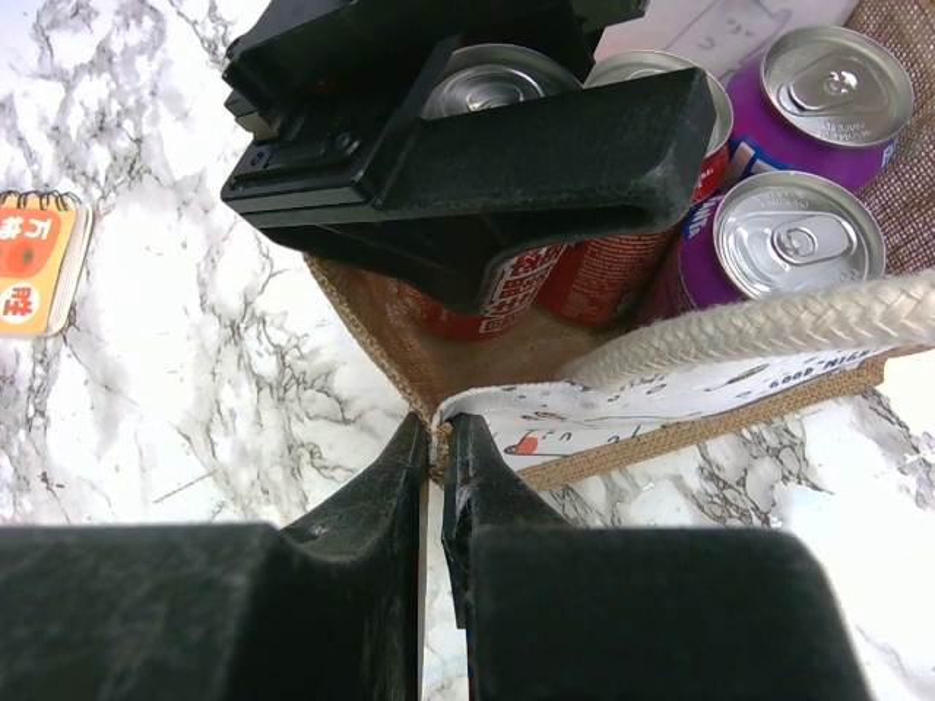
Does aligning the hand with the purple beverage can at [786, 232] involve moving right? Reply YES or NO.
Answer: YES
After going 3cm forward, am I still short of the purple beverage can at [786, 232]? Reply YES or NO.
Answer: YES
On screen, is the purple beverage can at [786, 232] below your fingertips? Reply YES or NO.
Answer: NO
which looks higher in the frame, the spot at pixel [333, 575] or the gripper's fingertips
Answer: the gripper's fingertips
